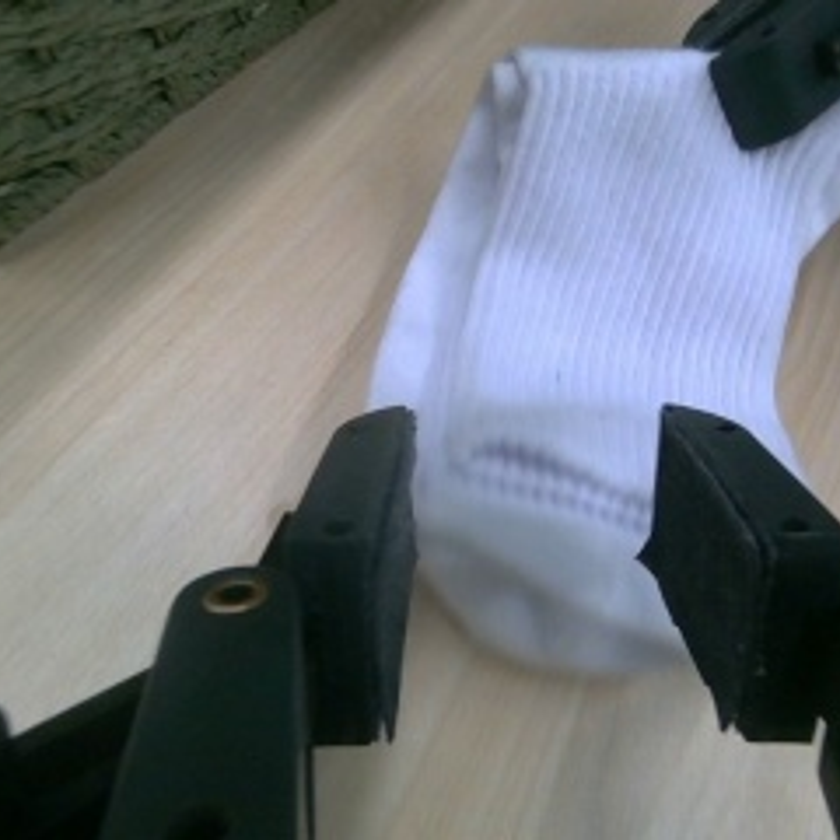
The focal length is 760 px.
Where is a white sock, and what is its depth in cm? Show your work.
Position in the image: (593, 306)
Edges: (515, 657), (693, 53)
Apparent size = sqrt((693 - 515)**2 + (657 - 53)**2) = 630 px
Actual size ~ 12.3 cm
Distance = focal length * actual size / apparent size = 760 * 12.3 / 630 = 14.8 cm
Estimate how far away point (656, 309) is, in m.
0.152
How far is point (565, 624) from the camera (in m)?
0.136
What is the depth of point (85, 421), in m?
0.138
